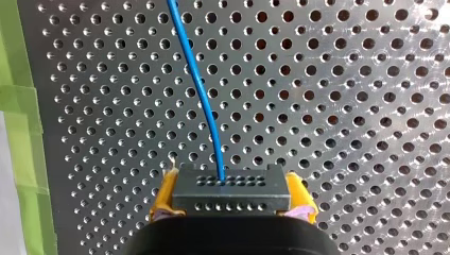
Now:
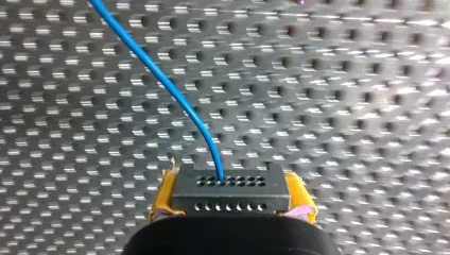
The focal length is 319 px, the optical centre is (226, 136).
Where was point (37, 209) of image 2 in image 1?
hidden
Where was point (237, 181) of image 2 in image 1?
on the gripper
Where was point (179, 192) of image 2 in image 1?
on the gripper
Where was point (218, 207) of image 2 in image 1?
moved
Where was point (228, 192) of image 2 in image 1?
moved
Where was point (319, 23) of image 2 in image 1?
out of view
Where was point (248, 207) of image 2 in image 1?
moved
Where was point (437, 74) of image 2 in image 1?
out of view
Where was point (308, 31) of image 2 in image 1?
out of view
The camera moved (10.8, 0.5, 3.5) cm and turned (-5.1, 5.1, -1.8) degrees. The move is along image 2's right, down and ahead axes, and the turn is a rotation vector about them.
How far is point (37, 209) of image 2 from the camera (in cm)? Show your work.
In image 1: hidden, so can't triangulate
Estimated depth ≈ 29.3 cm
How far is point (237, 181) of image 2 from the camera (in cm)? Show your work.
In image 1: it moves with the camera, so can't triangulate
Estimated depth ≈ 11.7 cm
